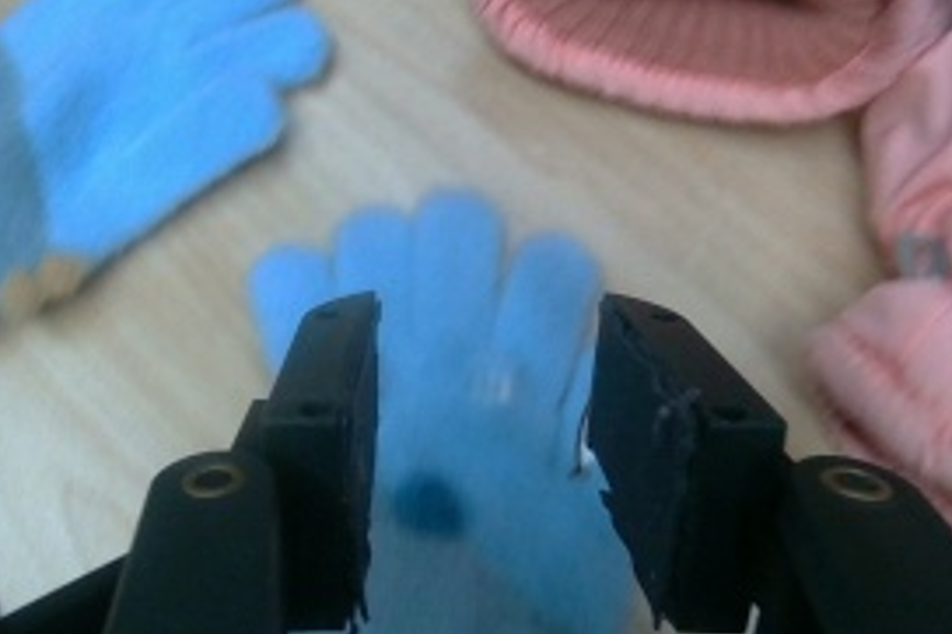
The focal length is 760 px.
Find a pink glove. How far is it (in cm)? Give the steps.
Location: (740, 12)
Opposite edges: (477, 14), (950, 14)
Span in the image = 950 - 477 = 473 px
True span ≈ 10.0 cm
Depth = focal length * true span / span in the image = 760 * 10.0 / 473 = 16.1 cm
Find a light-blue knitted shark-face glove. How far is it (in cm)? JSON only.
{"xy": [106, 106], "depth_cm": 17.8}
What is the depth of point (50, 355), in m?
0.168
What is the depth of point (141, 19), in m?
0.187
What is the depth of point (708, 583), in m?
0.075
